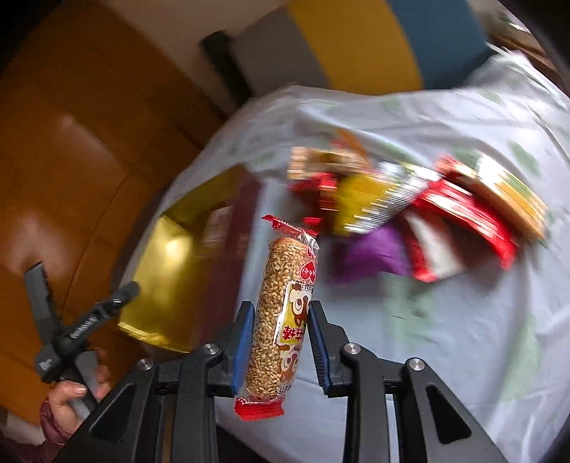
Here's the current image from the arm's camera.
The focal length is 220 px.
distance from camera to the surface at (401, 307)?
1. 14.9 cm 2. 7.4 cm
1. 14.9 cm
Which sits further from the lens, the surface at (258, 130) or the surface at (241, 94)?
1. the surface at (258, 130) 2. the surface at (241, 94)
2. the surface at (241, 94)
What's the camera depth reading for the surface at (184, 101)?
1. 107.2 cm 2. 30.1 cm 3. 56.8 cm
1. 107.2 cm
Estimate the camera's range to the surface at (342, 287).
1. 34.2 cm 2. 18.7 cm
2. 18.7 cm
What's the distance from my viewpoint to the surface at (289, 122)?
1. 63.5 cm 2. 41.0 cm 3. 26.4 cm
2. 41.0 cm
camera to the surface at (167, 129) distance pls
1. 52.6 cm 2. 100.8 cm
2. 100.8 cm
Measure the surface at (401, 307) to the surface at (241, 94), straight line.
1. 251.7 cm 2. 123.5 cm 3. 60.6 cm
2. 123.5 cm
